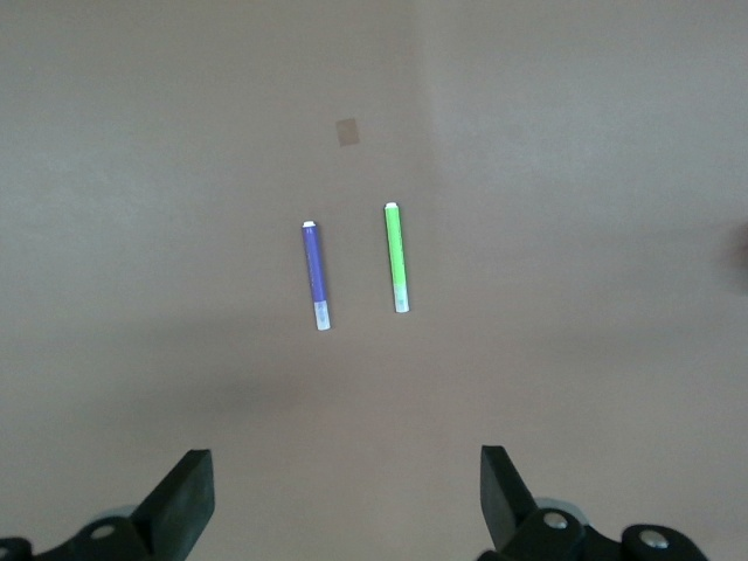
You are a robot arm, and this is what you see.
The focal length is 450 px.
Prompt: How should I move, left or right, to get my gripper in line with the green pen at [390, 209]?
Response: Right.

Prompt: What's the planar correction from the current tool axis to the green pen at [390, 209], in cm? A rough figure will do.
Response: Right by 3 cm and up by 12 cm.

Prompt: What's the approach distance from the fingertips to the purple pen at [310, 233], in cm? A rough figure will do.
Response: Roughly 39 cm.

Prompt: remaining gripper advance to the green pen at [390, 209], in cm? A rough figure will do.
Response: Roughly 39 cm.

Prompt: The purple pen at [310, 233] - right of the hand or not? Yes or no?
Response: No.

